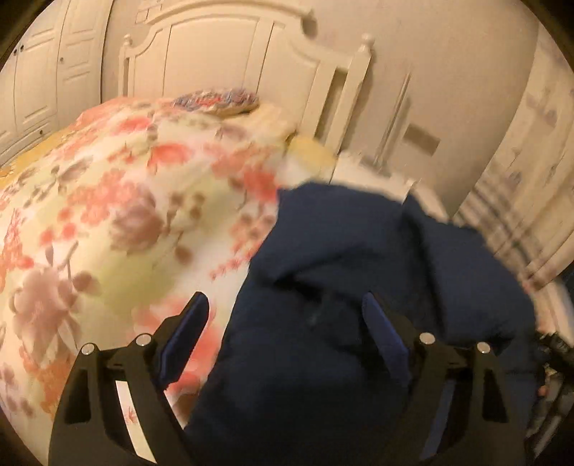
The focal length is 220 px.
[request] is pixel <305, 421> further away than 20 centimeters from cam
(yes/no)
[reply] no
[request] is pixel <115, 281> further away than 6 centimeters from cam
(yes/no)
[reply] yes
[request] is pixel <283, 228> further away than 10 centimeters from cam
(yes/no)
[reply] yes
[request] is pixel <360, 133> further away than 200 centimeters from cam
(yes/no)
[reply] no
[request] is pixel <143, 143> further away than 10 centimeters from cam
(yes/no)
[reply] yes
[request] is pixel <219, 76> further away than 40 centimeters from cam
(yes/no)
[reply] yes
